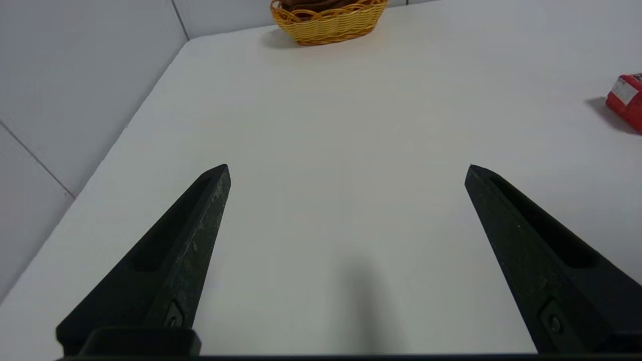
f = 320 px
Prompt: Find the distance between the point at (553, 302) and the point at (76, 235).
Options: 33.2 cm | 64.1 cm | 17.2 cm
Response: 33.2 cm

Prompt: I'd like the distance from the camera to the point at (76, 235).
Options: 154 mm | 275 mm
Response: 275 mm

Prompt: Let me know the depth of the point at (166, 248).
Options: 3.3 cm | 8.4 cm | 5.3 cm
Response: 8.4 cm

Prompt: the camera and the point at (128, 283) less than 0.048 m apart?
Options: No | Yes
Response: No

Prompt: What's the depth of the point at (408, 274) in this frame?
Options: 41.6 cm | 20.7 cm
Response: 20.7 cm

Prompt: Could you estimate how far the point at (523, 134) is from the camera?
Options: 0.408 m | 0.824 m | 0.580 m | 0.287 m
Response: 0.287 m

